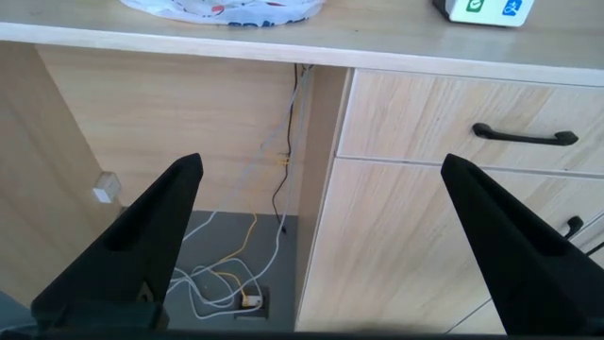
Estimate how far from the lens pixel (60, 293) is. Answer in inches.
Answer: It's roughly 2.8 inches from the lens.
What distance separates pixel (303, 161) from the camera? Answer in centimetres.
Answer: The camera is 113.8 centimetres from pixel (303, 161).
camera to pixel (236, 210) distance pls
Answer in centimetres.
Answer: 135.5 centimetres, roughly.
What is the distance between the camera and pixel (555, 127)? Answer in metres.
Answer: About 0.417 metres.
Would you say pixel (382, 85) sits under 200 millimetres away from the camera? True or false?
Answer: false
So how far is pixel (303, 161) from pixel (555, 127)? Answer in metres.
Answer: Roughly 0.791 metres.
